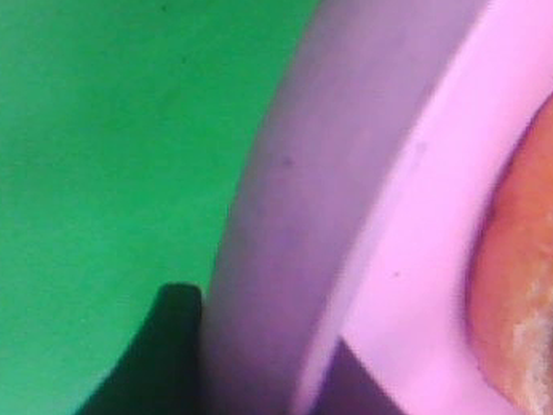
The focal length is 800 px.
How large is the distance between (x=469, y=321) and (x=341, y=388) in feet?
0.265

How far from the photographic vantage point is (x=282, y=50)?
0.272 meters

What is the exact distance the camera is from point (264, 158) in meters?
0.080

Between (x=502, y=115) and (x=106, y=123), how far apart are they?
0.447ft

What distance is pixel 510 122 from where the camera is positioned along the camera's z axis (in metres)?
0.147

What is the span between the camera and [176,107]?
0.840ft

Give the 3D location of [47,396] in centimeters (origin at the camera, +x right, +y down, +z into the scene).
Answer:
(-7.6, 6.3, 27.0)

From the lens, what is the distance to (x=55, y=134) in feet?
0.764

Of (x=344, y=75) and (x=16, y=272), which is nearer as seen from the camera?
(x=344, y=75)

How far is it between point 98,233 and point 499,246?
14.3 centimetres

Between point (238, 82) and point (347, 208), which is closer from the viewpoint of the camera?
point (347, 208)

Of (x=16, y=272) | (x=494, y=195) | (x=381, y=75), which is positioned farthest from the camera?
(x=16, y=272)

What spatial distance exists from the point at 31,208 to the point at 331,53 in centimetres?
18.2

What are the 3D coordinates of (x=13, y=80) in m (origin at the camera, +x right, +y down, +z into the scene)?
(-0.073, -0.035, 0.216)

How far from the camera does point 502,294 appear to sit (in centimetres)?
15.6

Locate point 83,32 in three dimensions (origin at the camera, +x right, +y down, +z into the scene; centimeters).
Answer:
(-5.5, -5.0, 22.3)

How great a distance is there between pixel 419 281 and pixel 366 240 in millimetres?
80

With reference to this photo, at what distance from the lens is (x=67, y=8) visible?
0.712ft

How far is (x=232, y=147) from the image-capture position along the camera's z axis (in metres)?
0.278

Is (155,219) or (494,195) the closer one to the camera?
(494,195)

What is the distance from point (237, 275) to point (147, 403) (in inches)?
0.64

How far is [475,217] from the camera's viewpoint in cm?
15.5

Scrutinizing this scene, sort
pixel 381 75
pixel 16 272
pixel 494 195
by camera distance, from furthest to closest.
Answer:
pixel 16 272 → pixel 494 195 → pixel 381 75
